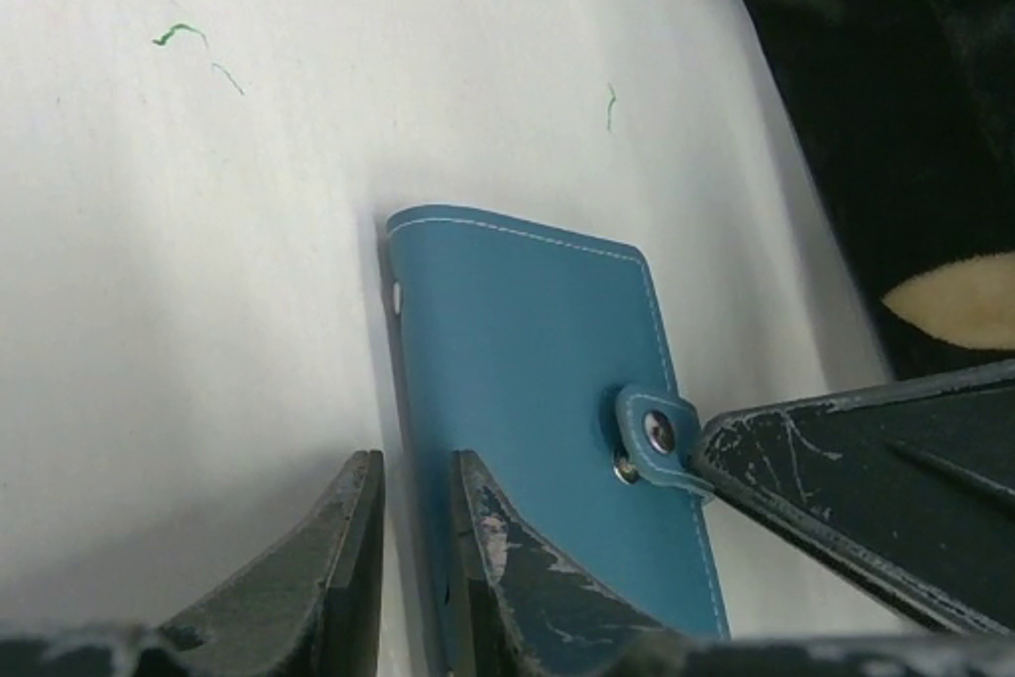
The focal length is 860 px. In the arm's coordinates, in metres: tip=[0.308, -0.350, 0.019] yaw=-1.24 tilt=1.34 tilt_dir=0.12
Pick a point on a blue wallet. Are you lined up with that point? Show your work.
Blue wallet: pixel (539, 380)
Spot straight below the gripper: (373, 481)
Gap right in the image ≈ 0.030 m
Gap up in the image ≈ 0.022 m
Image right, in the arm's axes = (cos(yaw), sin(yaw)) = (cos(-1.24), sin(-1.24)) = (0.325, -0.946)
Image up, in the arm's axes = (-sin(yaw), cos(yaw)) = (0.946, 0.325)
Move = gap right × image right + gap up × image up = 0.030 × (0.325, -0.946) + 0.022 × (0.946, 0.325) = (0.031, -0.021) m
Target = tip + move = (0.308, -0.350) + (0.031, -0.021) = (0.339, -0.371) m
Distance to move = √(0.031² + (-0.021)²) = 0.037 m
Lined up (within 0.02 m)? 0.037 ≥ 0.02, so no
